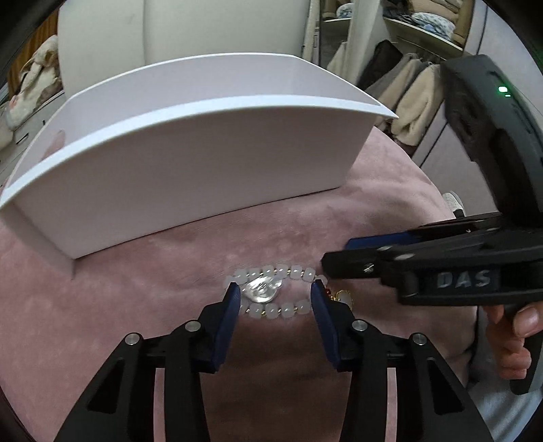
Input: What is the depth value of pixel (169, 212) (metres)? Answer in JSON.
Output: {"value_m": 0.136}
Input: Determine whether pixel (135, 323) or pixel (172, 136) is closer to the camera. Answer in JSON.
Output: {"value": "pixel (172, 136)"}
Input: How far into the scene is pixel (144, 205), counting from the camera (metres)? Answer in JSON.
Output: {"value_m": 0.118}
Input: Say whether pixel (197, 83) sits closer to the lens than pixel (349, 112) does. Answer in JSON.
Output: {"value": false}
Input: What distance separates pixel (363, 201) from the camera (metres)? Answer in JSON.
Output: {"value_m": 0.189}
Input: What's the as-the-crow-flies distance from pixel (172, 136) to pixel (349, 112) (metres)? Answer in JSON.
Output: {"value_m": 0.107}
